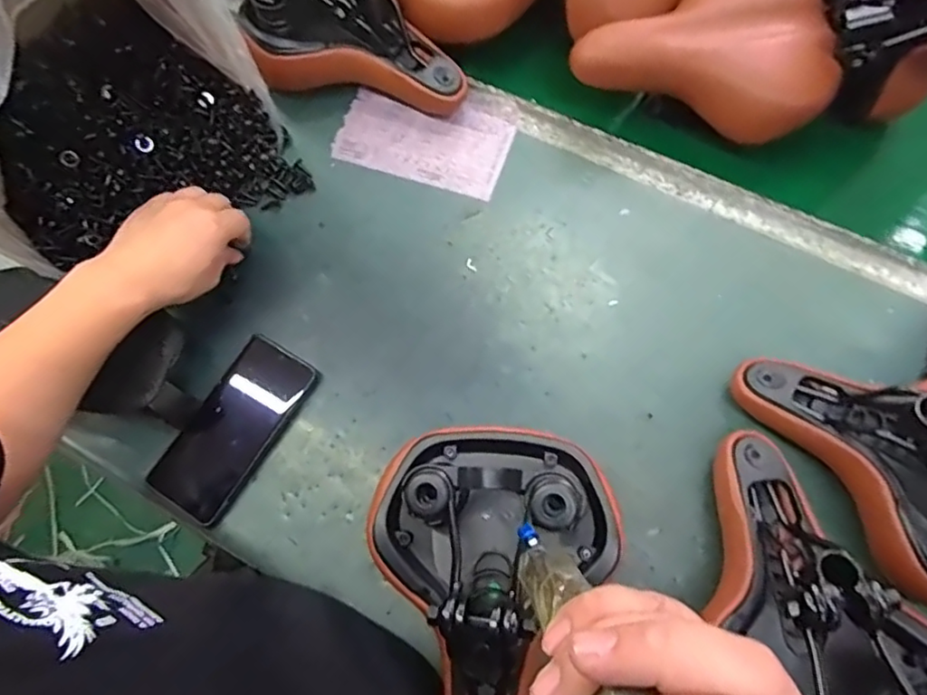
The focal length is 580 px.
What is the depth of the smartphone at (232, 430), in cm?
52.5
